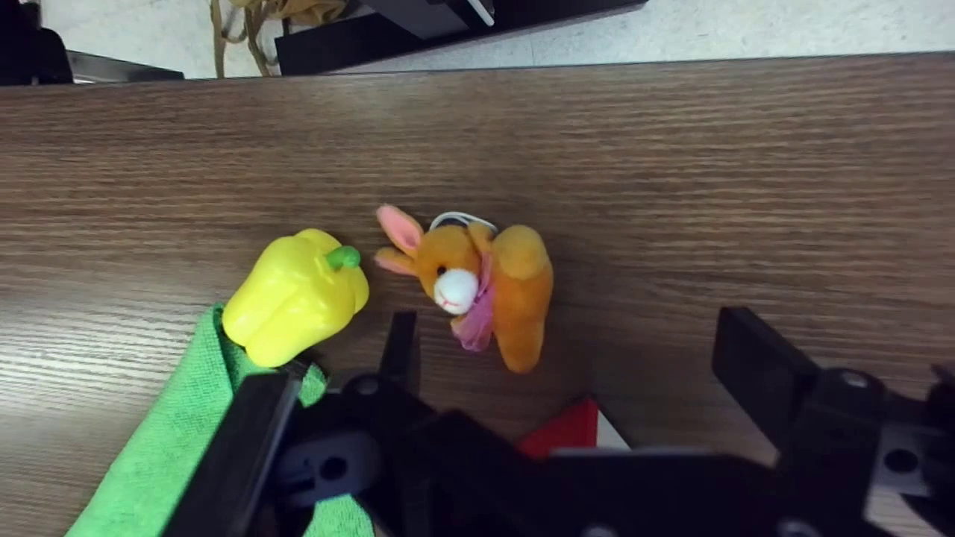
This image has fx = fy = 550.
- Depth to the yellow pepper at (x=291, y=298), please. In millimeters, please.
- ~230 mm.
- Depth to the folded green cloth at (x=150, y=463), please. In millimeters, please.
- ~301 mm.
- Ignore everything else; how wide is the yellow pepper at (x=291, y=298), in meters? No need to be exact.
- ~0.05 m.
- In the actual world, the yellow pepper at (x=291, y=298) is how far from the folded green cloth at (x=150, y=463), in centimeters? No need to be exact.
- ~16 cm.
